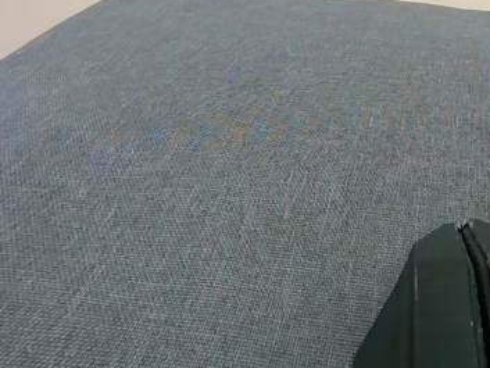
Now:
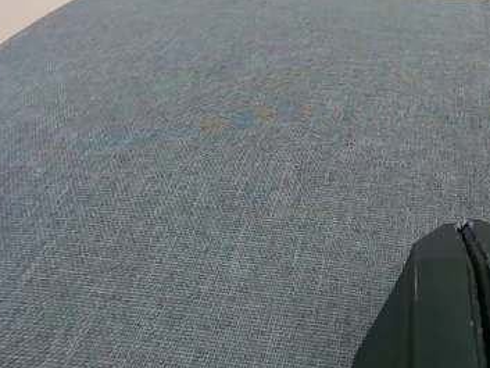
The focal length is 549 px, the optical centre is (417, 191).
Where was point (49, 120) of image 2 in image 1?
[77, 128]
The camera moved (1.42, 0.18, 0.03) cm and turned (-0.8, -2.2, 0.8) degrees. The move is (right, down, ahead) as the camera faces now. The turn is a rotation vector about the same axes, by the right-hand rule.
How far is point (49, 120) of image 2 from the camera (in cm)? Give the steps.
Match in image 1: (77, 128)
Lens distortion: small
Corrected for the turn = (77, 128) rotated by (0.8, 2.2, -0.8) degrees = (104, 126)
Shift in x = 104 - 49 = 55 px
Pixels from centre = 104 - 417 = -313 px
Depth = (focal length * move right - pixels from centre * move ahead) / shift = (549 * 1.42 - (-313) * 0.03) / 55 = (779.58 - (-9.39)) / 55 = 788.97 / 55 = 14.3 cm
